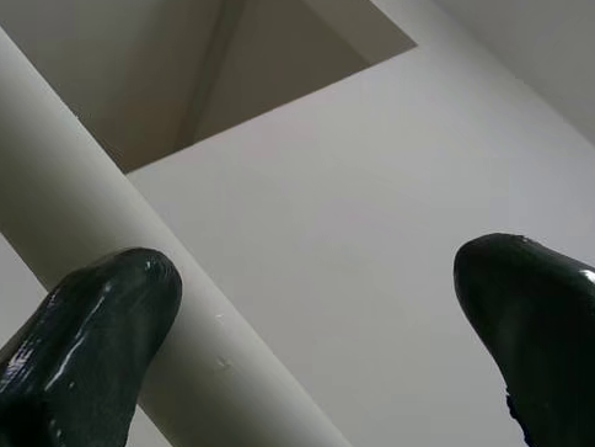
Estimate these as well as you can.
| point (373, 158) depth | 82.4 cm. |
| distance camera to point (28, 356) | 6.0 cm. |
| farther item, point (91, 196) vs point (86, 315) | Point (91, 196). |
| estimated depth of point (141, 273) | 8.3 cm. |
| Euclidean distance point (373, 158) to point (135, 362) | 76.9 cm. |
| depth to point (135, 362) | 8.0 cm. |
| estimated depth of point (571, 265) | 7.7 cm. |
